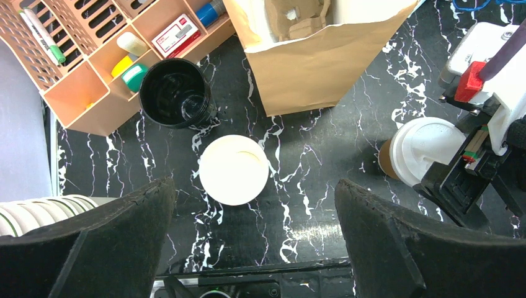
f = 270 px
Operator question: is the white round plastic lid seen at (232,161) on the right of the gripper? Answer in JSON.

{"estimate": false}

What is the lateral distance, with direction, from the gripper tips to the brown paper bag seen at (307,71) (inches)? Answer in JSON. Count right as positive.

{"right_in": 2.0}

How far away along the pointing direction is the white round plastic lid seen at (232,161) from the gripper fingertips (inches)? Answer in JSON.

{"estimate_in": 6.4}

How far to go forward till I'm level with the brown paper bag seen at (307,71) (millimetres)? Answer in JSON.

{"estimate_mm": 143}

